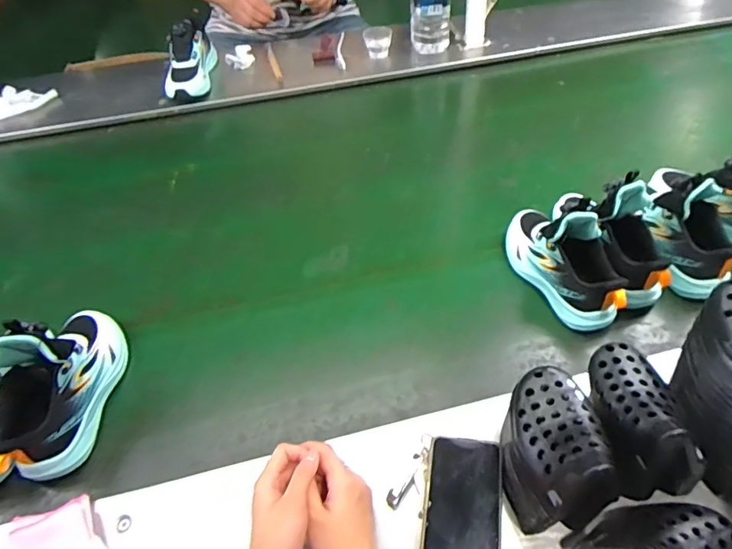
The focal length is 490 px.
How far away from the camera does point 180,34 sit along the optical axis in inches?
39.79

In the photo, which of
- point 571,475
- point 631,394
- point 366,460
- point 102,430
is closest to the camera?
point 571,475

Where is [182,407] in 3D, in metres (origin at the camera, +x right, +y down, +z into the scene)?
(-0.226, 0.165, 0.630)

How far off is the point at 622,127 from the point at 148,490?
972 mm

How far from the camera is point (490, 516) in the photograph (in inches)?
18.57

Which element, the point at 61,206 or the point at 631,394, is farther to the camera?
the point at 61,206

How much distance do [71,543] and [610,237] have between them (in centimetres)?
69.3

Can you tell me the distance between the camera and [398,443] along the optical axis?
0.537 meters

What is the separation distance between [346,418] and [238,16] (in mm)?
1027

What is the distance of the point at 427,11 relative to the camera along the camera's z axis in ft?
3.421

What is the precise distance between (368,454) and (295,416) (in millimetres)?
116

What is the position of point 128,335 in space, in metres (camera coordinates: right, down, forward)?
(-0.313, 0.081, 0.680)

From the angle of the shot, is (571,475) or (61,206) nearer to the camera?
(571,475)

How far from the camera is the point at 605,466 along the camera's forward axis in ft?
1.236

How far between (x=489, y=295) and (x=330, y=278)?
9.26 inches

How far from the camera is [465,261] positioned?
2.454 feet

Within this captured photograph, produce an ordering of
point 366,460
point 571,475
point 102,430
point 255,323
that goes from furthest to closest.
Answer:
point 255,323, point 102,430, point 366,460, point 571,475

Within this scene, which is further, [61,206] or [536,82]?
[536,82]

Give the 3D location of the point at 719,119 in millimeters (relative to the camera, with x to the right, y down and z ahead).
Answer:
(685, -300, 906)

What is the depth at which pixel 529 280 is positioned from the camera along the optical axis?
0.682 meters

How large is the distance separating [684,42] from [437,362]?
3.369ft

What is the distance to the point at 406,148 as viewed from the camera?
96.1 centimetres

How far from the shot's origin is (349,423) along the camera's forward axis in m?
0.588
